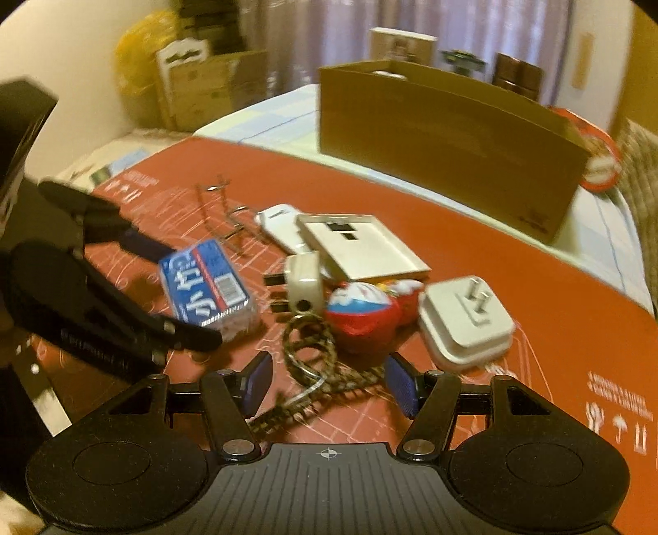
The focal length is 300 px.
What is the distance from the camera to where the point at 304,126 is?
18.99 inches

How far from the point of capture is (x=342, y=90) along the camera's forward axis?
1.046ft

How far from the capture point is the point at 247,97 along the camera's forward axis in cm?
109.2

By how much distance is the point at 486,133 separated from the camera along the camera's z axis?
25.7 cm

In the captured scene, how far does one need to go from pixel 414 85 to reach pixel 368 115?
0.073 meters

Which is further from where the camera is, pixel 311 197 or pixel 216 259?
pixel 311 197

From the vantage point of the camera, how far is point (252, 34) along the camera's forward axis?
141.0 cm

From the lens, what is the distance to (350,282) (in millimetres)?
195

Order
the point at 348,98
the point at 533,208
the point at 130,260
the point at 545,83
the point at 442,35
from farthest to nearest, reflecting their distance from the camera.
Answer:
the point at 442,35 > the point at 545,83 > the point at 348,98 > the point at 533,208 > the point at 130,260

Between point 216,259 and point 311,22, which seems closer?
point 216,259

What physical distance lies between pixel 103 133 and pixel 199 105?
2.224 feet

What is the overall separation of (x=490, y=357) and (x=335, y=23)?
5.679 ft

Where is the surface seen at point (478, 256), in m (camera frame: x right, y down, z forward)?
(0.146, -0.027, 0.273)

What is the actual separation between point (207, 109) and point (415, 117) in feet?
3.747

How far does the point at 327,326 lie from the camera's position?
0.592 ft

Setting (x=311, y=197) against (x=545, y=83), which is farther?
(x=545, y=83)

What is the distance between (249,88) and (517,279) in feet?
4.157

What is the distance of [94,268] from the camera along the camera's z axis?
0.120 meters

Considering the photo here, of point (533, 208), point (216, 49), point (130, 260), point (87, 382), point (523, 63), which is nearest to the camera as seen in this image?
point (87, 382)

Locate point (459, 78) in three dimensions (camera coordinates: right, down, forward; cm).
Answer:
(21.2, -33.3, 38.3)

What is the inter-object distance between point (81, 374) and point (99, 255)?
14.1 cm

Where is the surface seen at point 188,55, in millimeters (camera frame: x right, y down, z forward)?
(-700, -1142, 1101)

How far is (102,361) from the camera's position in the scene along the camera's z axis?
103mm
